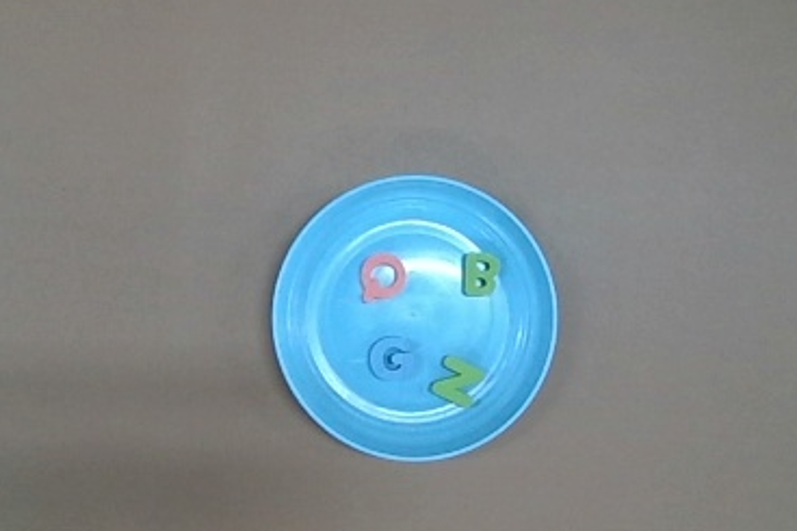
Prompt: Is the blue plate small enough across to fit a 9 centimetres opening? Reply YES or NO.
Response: NO

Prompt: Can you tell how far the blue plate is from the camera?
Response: The estimated depth of the blue plate from the camera is 60.4 centimetres.

